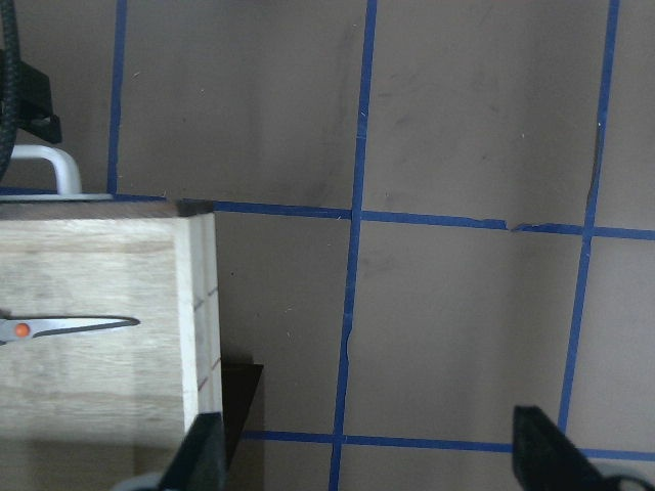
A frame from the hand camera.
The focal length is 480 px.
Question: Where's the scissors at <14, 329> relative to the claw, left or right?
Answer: left

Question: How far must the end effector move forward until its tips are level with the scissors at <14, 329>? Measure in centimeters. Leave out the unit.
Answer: 17.0

